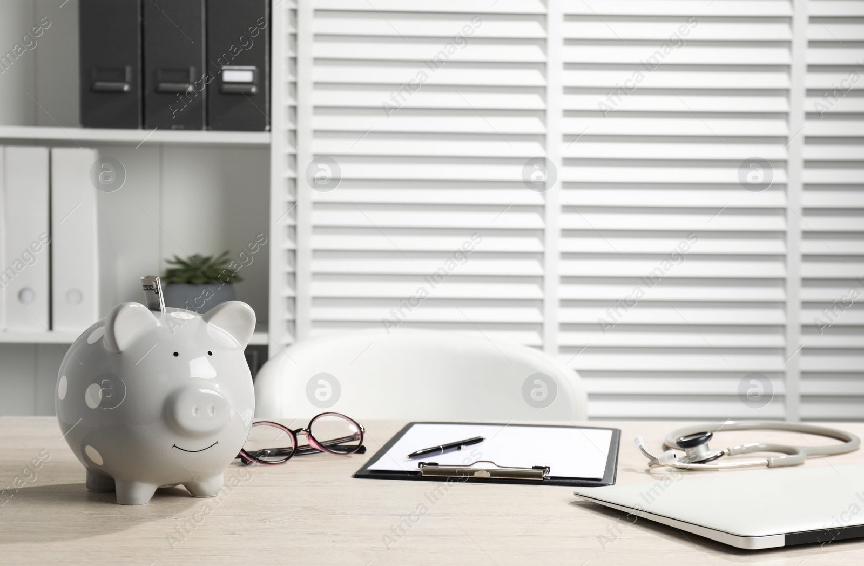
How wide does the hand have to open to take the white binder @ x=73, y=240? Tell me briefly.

Around 7.7 centimetres across.

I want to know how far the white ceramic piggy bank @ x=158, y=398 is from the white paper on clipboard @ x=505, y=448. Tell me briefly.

Just about 35.0 centimetres.

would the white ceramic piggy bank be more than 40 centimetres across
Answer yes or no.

No.

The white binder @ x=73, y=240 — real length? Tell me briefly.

My estimate is 30.2 centimetres.

